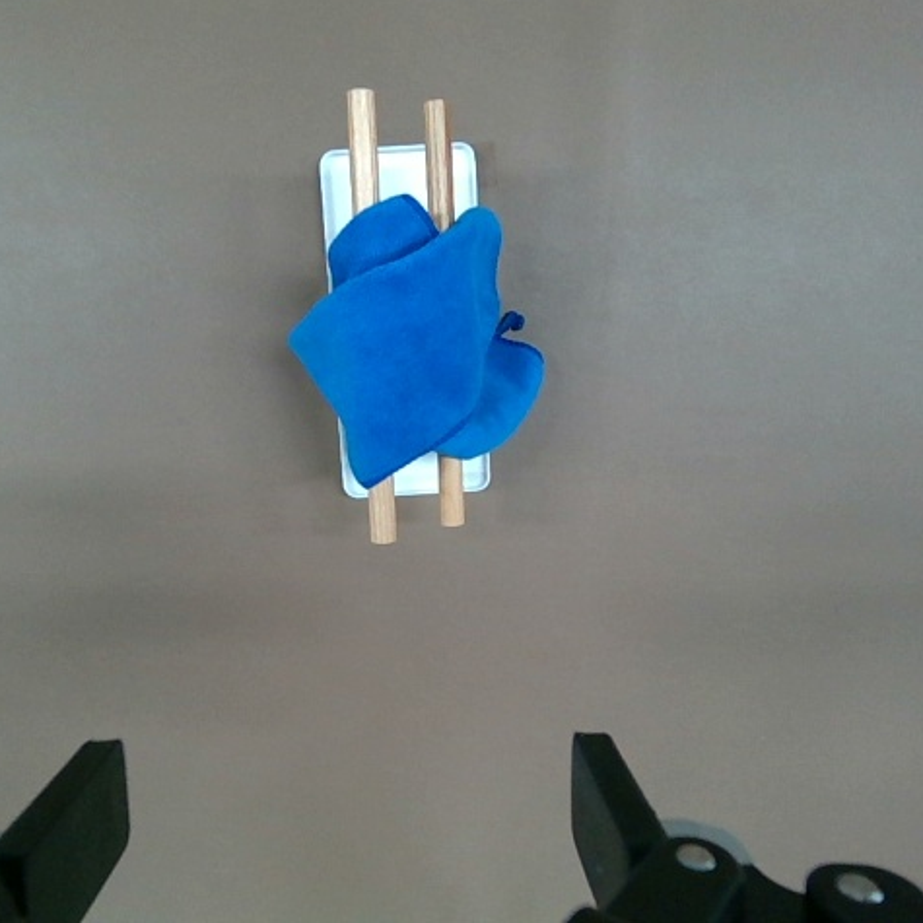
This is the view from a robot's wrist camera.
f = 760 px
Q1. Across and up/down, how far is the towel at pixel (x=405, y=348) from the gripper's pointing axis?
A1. Move 12 millimetres to the right and 103 millimetres up.

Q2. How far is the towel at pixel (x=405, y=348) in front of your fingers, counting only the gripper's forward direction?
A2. Looks like 245 millimetres.

